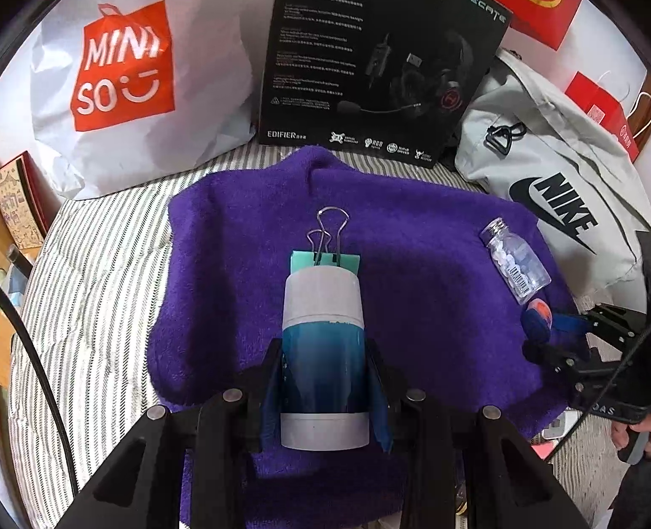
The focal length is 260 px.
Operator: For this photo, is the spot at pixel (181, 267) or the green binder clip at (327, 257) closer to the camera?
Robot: The spot at pixel (181, 267).
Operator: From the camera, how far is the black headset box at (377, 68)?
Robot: 17.7 centimeters.
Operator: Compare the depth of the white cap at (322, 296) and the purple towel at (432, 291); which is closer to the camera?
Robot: The white cap.
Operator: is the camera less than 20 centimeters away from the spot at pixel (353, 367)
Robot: Yes.
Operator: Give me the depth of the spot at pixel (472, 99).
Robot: 21.5 centimeters.
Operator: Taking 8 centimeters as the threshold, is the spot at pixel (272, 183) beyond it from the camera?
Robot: Yes.
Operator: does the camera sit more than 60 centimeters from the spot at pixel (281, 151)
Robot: No.
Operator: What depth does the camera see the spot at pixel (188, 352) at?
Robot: 9.7 centimeters.
